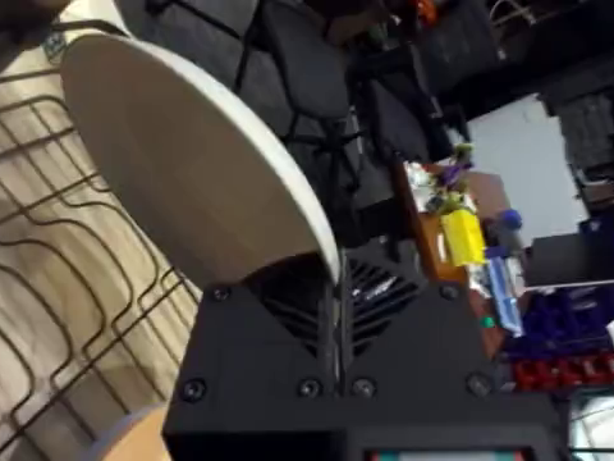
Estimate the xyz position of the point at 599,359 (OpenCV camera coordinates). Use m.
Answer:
(1.964, 0.866, 3.049)

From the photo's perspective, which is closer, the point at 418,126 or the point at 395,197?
the point at 395,197

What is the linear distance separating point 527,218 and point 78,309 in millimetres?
3165

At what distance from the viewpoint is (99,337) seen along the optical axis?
0.352 m

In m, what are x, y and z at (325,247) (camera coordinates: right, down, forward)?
(0.007, 0.006, 0.175)

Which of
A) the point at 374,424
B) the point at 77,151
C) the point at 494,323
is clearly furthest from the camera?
the point at 494,323

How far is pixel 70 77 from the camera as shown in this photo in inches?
8.33

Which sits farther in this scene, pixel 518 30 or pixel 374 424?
pixel 518 30

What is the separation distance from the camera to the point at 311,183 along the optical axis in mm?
2383

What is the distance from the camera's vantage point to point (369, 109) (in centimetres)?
204.2

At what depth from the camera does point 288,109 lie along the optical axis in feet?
7.941

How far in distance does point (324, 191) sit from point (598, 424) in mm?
1571

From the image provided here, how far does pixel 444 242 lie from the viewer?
1.420 metres

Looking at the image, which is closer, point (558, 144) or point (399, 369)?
point (399, 369)

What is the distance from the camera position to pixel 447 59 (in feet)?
9.625

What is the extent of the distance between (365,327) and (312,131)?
7.972 feet

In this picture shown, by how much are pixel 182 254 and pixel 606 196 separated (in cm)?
331.3

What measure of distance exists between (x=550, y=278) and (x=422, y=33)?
183.2 cm

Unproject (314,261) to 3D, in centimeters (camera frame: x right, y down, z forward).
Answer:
(0.3, 1.2, 17.6)

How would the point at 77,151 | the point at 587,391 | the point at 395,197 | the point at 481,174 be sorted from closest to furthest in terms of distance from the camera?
the point at 77,151, the point at 395,197, the point at 587,391, the point at 481,174

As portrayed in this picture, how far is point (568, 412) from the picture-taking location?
1849 mm

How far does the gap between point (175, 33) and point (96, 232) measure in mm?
1724

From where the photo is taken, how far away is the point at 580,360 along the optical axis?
3.115 metres
